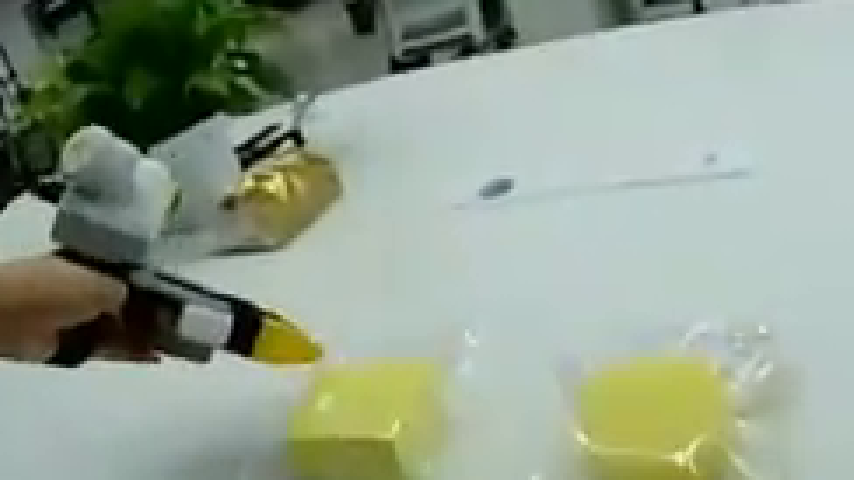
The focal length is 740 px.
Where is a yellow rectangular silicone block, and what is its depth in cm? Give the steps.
Pixel: (369, 432)
Edges: (288, 432), (446, 432)
Size in the image = 446 - 288 = 158 px
True size ≈ 8.9 cm
Distance = focal length · true size / size in the image = 740 · 8.9 / 158 = 41.7 cm
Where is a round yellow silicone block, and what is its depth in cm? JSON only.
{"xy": [656, 418], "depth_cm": 33.0}
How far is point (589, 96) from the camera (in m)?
0.892
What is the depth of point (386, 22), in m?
3.646
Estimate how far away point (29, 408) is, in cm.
66.1
